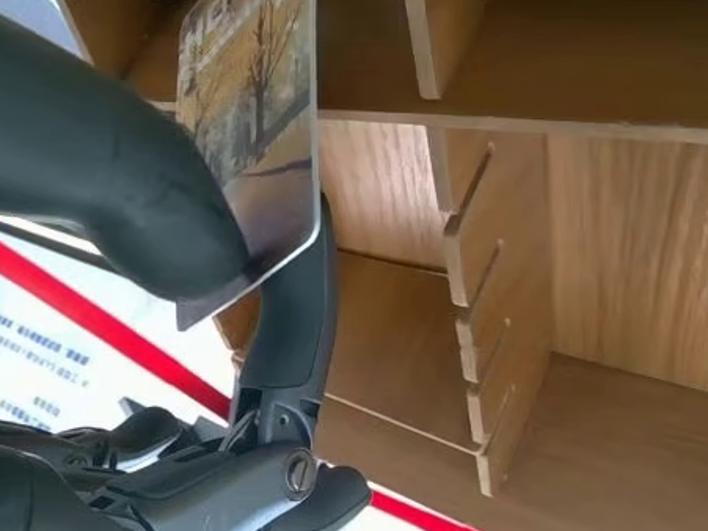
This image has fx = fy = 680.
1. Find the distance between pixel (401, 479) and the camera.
27.5 cm
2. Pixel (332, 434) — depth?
29.4 cm
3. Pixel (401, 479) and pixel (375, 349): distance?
5.4 cm
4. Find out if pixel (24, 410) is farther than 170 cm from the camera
yes
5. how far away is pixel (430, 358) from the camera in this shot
26.9 cm
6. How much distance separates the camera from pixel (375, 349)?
27.8 cm
